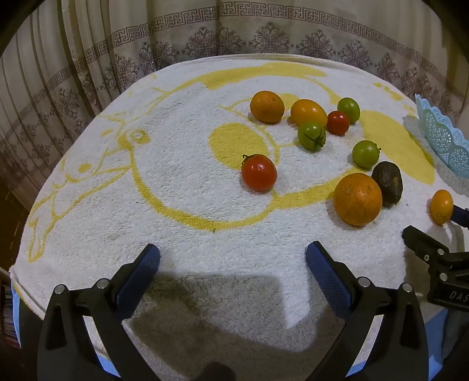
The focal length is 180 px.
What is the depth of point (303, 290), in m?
0.092
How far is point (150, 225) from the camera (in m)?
0.122
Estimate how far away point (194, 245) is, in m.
0.112
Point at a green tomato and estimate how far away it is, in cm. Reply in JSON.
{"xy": [346, 105], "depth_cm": 17.6}
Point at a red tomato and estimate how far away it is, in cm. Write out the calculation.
Pixel: (258, 170)
Edges: (259, 154), (259, 191)
Size in the image = 191 - 154 = 37 px
Real size ≈ 2.7 cm
Depth = focal length × real size / size in the image = 180 × 2.7 / 37 = 13.1 cm
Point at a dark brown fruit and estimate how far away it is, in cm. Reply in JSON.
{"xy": [386, 173], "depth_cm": 10.9}
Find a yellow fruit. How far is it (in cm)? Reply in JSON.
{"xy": [357, 193], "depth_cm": 9.8}
